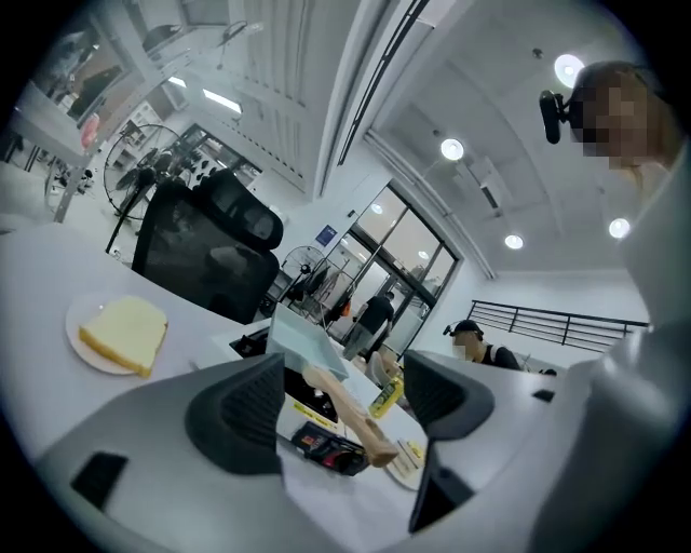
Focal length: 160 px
### Say whether the surface at 375,126 sits closer to the lens than the surface at 371,383 does. Write 1 for yes and 0 for no.
0

### Along the optical axis, what's the offset from the surface at 458,187 to the surface at 444,312 in centimetres? Digits only.
77

### Report the point-to-point distance between the surface at 301,189 and the surface at 371,383. Report lengths in centimetres. Digits only.
381

### What's the camera's distance to the surface at 363,229 in centimetres? Digits only.
406

### Work out how far the surface at 301,189 is from the camera's viewpoint. Report lengths in centimetres. Digits only.
338

